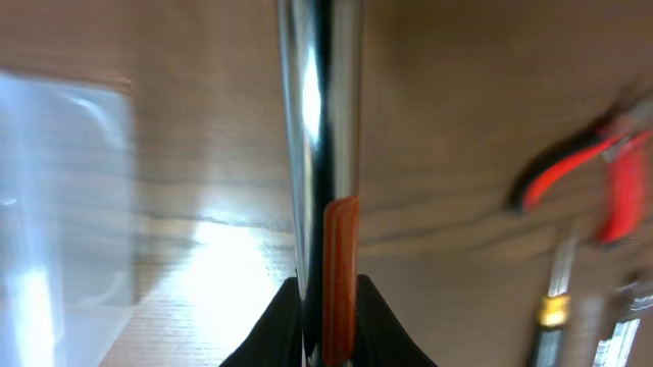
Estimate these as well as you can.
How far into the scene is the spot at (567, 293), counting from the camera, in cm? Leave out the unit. 25
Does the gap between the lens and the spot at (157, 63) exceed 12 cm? Yes.
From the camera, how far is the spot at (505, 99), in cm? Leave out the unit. 21
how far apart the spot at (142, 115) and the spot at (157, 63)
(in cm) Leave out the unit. 3
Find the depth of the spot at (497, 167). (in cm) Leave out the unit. 23
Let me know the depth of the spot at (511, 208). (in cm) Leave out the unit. 23
